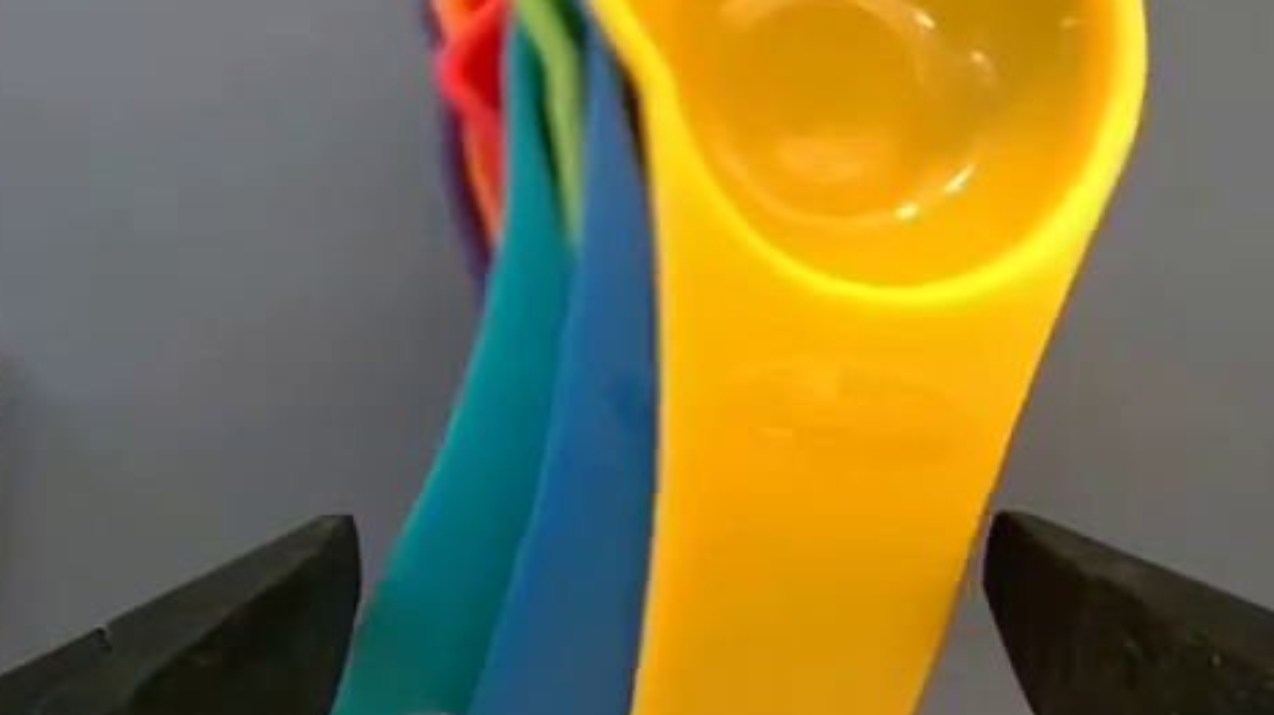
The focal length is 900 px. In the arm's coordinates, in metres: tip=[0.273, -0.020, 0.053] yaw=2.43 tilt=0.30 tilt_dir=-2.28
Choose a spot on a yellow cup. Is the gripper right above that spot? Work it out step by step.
Yellow cup: pixel (886, 69)
Where the gripper would land: (699, 571)
Offset right in the picture ~ 0.019 m
Offset up in the picture ~ 0.057 m
Picture right, in the arm's axes = (cos(yaw), sin(yaw)) = (cos(2.43), sin(2.43)) = (-0.757, 0.653)
Picture up, in the arm's axes = (-sin(yaw), cos(yaw)) = (-0.653, -0.757)
Move = offset right * picture right + offset up * picture up = 0.019 * (-0.757, 0.653) + 0.057 * (-0.653, -0.757) = (-0.052, -0.031) m
Target = tip + move = (0.273, -0.020) + (-0.052, -0.031) = (0.221, -0.051) m
Length of the move = sqrt((-0.052)**2 + (-0.031)**2) = 0.061 m
Lined up (within 0.02 m)? 0.061 >= 0.02, so no
